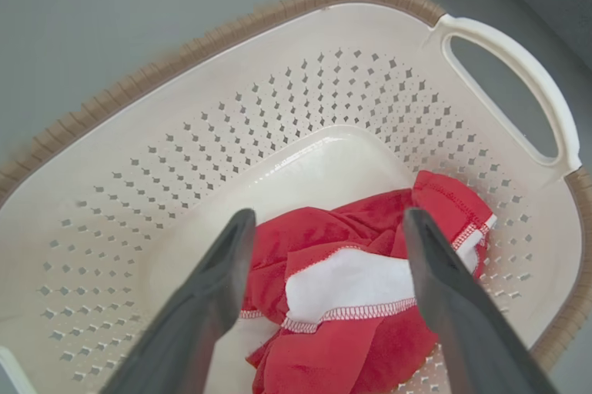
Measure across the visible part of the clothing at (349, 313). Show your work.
Physical size ≈ 15.6 cm
Endpoints: (286, 213), (395, 386)
Apparent size = √((395 − 286)² + (386 − 213)²) = 204 px
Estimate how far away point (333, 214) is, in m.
0.313
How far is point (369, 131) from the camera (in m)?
0.322
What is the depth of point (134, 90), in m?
0.191
